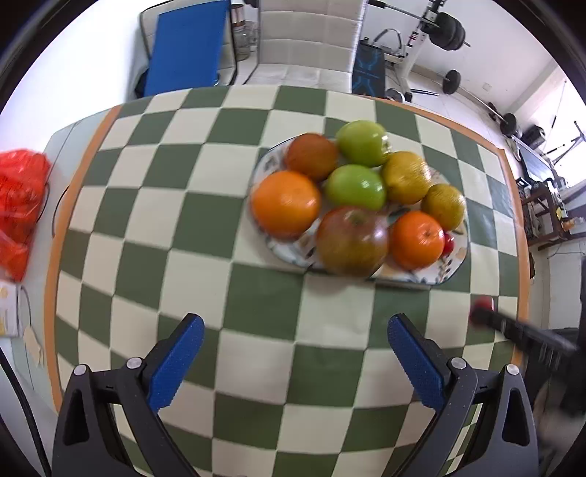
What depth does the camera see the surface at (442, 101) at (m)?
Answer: 1.346 m
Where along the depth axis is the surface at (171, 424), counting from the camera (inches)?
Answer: 7.4 in
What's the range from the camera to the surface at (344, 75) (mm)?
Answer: 715 mm
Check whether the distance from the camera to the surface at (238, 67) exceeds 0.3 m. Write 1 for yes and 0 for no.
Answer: 1
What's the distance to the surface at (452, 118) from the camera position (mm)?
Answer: 1300 mm
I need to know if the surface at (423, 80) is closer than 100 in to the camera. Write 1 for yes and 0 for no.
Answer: 1
